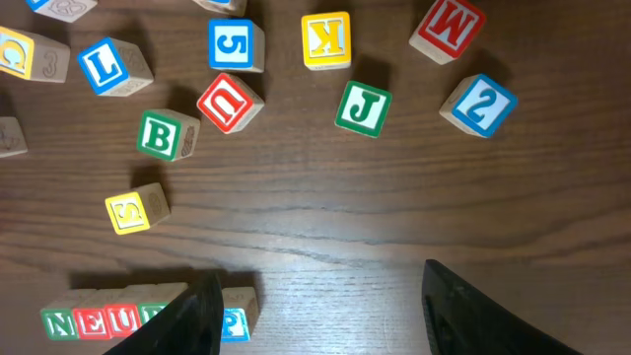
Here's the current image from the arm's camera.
Reading across the image the way English is read, which one comes later, the yellow-faced cube @ (325, 26) or the yellow block @ (16, 43)?
Answer: The yellow-faced cube.
Which way in the image should the yellow block @ (16, 43) be dragged so it ends up nearer the yellow-faced cube @ (325, 26), right or left?
Answer: Right.
